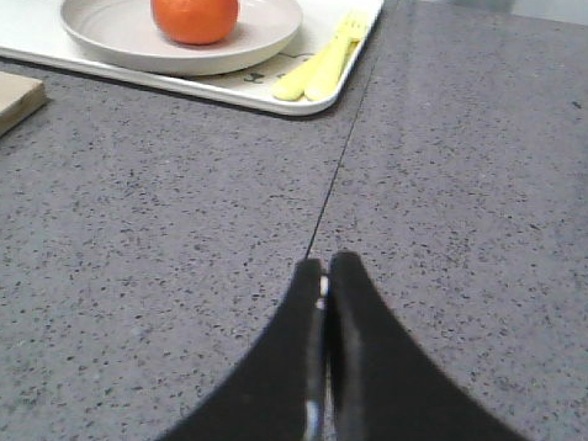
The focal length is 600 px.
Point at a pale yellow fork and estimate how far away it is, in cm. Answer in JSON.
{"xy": [326, 62], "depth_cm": 48.1}
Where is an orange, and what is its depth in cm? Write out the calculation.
Location: (195, 5)
Opposite edges: (152, 6), (238, 6)
Size in pixels = 238 − 152 = 86 px
True size ≈ 6.8 cm
Depth = focal length × true size ÷ size in pixels = 600 × 6.8 ÷ 86 = 47.4 cm
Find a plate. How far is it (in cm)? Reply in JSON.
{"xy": [107, 21], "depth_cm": 53.4}
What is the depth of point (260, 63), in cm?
49.1
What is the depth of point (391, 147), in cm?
40.3
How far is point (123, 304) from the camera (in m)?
0.276
